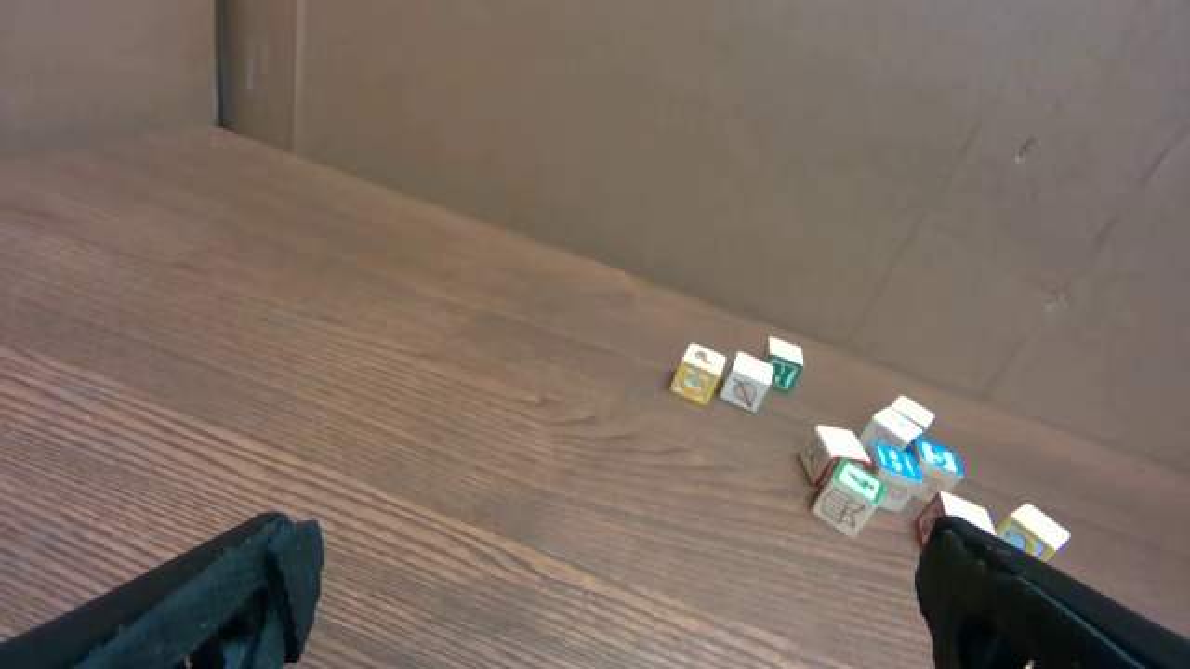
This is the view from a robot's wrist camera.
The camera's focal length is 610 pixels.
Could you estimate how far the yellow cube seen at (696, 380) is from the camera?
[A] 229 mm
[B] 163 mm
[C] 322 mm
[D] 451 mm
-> D
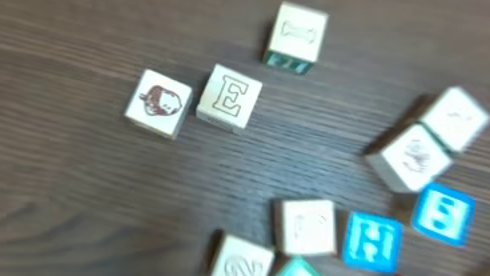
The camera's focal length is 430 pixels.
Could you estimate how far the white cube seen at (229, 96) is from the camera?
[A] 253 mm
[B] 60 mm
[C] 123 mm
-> A
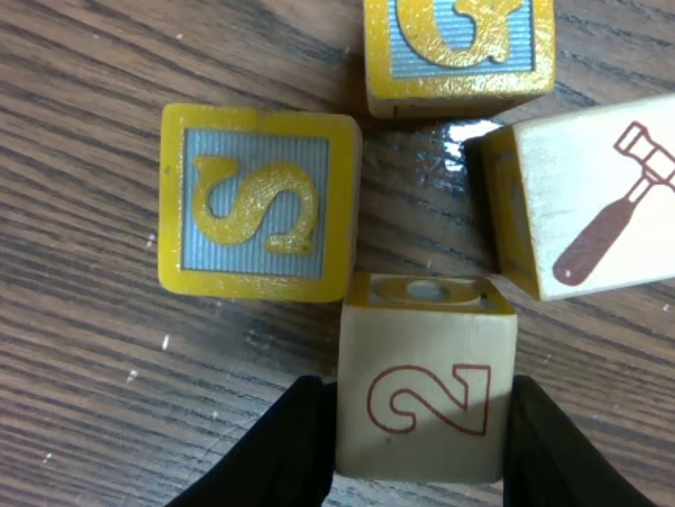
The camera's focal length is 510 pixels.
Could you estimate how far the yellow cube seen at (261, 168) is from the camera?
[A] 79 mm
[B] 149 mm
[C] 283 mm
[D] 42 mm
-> A
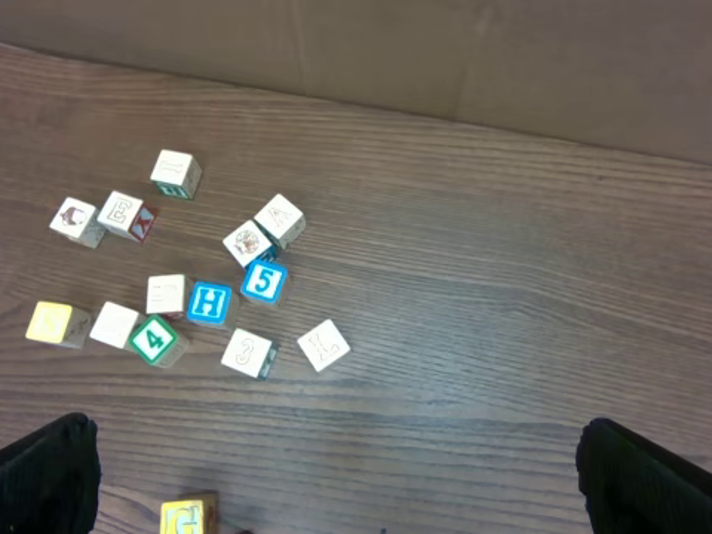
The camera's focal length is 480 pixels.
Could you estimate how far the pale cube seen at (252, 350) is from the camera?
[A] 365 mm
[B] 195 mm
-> A
